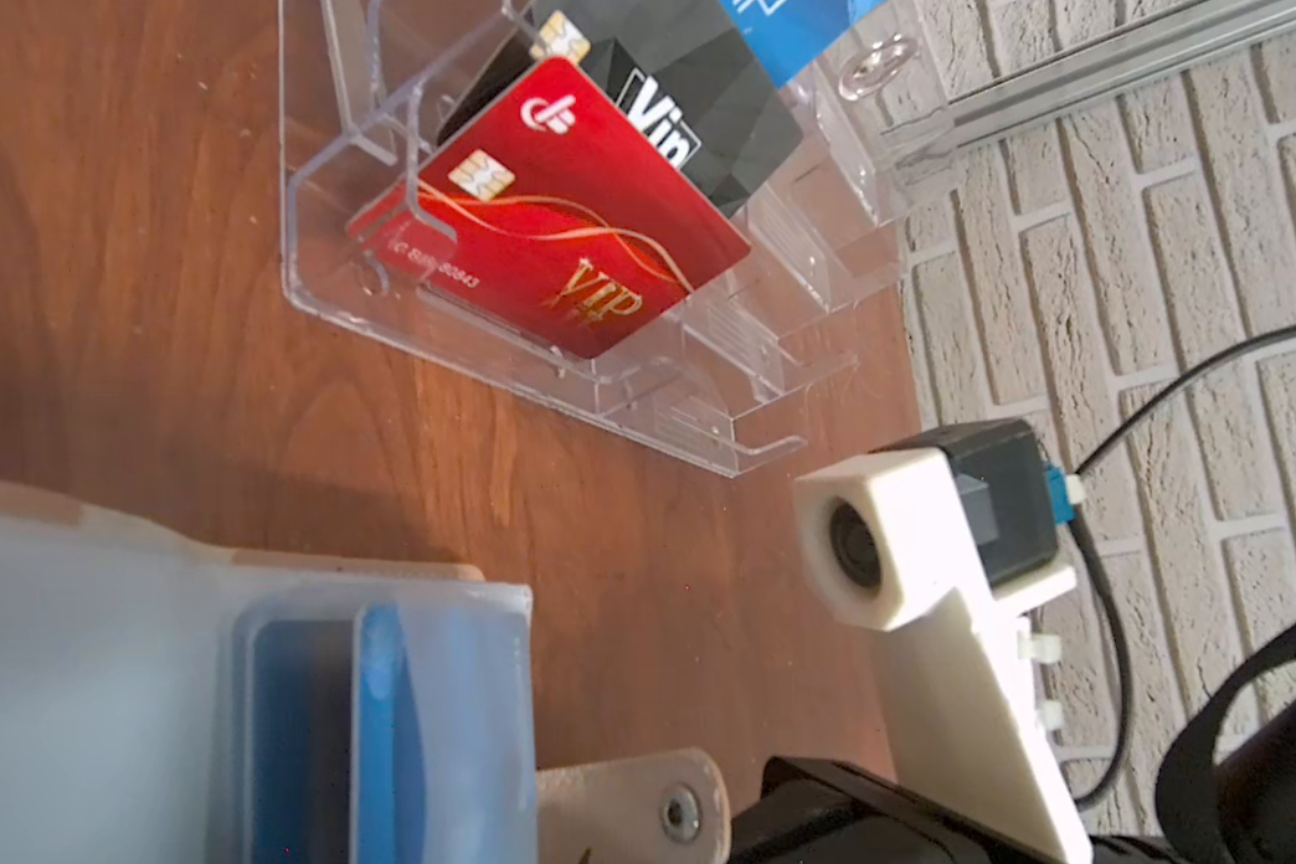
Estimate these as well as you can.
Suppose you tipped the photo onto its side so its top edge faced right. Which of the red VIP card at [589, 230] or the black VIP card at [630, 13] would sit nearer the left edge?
The red VIP card.
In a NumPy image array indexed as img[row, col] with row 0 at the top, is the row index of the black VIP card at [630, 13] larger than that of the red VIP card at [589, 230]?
No.
